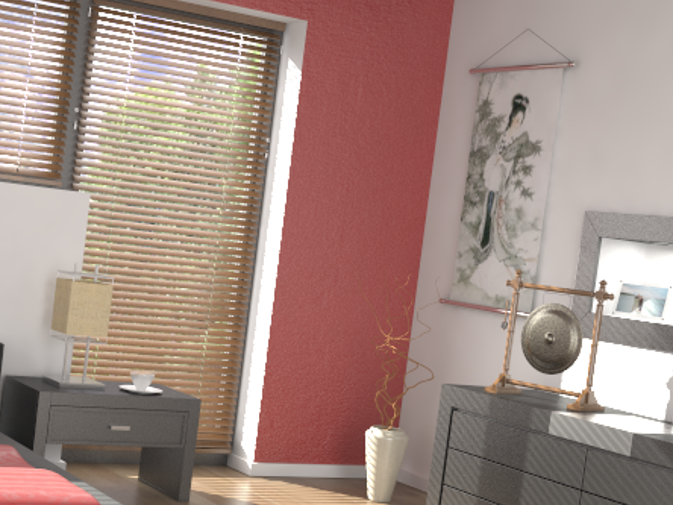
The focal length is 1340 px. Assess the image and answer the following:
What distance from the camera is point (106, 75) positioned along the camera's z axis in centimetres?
587

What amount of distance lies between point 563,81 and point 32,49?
227cm

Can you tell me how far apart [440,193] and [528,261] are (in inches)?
29.9

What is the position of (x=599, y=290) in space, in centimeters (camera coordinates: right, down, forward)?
(98, 15, 518)

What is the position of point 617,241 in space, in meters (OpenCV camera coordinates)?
(1.15, -0.04, 5.66)

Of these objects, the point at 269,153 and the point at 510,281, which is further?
the point at 269,153

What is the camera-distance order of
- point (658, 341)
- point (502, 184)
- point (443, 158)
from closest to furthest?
point (658, 341) → point (502, 184) → point (443, 158)

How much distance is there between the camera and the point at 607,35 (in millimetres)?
5721

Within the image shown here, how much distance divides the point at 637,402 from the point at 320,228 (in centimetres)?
171

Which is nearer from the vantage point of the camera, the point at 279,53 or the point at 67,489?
the point at 67,489

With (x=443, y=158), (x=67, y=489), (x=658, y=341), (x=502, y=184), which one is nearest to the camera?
(x=67, y=489)

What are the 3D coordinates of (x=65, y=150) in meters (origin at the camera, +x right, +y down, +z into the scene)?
(-1.18, -0.44, 5.81)

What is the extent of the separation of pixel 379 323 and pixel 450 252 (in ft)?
1.59

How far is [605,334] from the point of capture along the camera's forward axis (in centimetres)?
552

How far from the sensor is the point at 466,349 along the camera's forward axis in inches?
246

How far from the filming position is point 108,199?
19.3 ft

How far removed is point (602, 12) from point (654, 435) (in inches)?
78.0

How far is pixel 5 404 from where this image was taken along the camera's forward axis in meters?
5.33

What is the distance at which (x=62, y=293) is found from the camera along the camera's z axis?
529 cm

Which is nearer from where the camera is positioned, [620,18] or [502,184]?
[620,18]

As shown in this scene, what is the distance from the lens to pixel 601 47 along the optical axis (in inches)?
226

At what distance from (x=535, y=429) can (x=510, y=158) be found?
1.55 metres

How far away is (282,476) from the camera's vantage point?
6.26 metres
